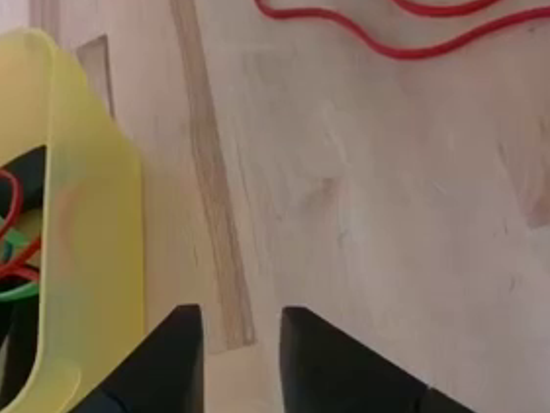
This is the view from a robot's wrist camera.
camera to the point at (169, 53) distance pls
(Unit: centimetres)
About 26.4 cm.
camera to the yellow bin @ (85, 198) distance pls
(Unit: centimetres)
About 19.2 cm.
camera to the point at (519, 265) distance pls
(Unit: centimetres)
About 19.0 cm.
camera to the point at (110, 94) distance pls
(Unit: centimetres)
About 26.7 cm.
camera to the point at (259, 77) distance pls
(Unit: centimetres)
About 24.4 cm.
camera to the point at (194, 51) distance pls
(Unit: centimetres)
About 26.0 cm.
